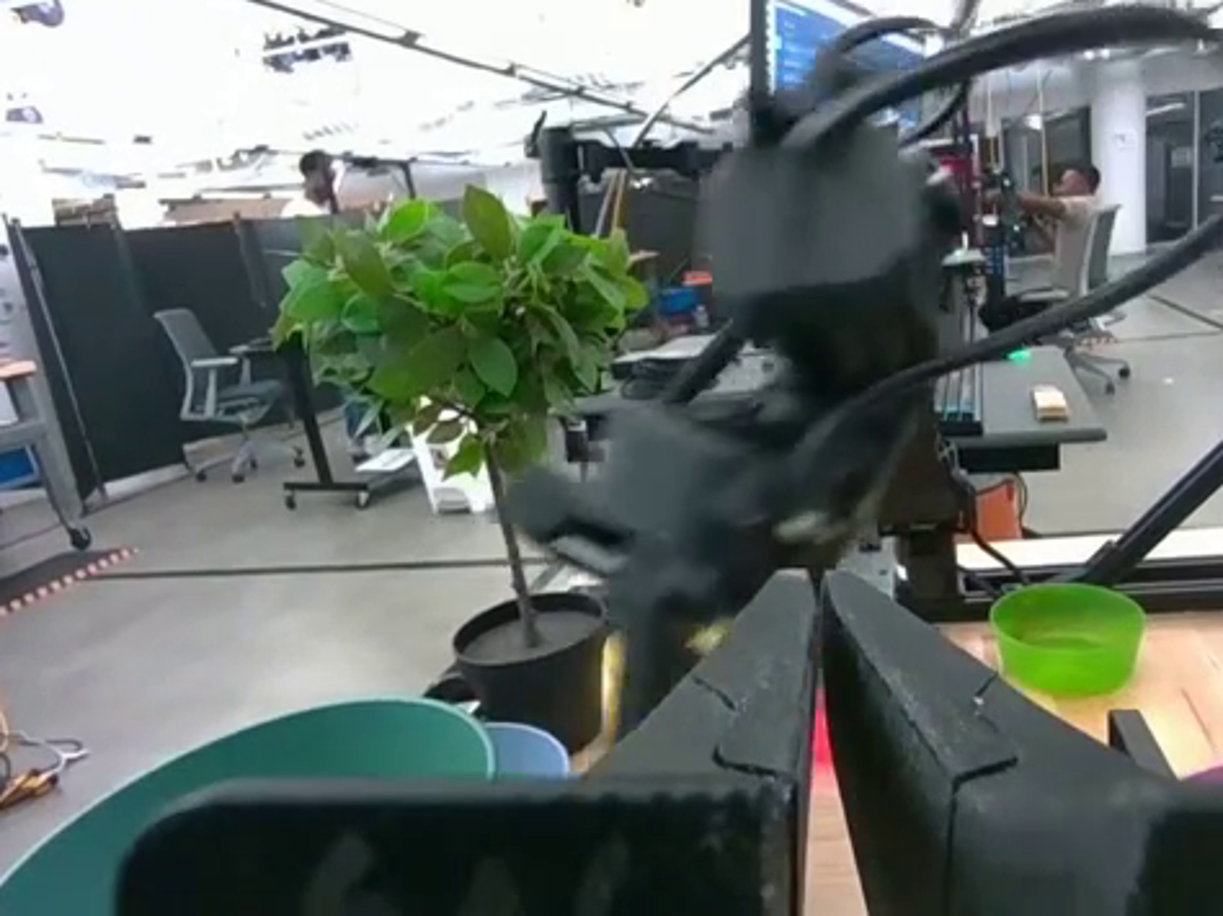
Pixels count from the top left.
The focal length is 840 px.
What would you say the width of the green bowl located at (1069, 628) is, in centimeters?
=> 10.4
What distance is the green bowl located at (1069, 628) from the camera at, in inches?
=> 27.3
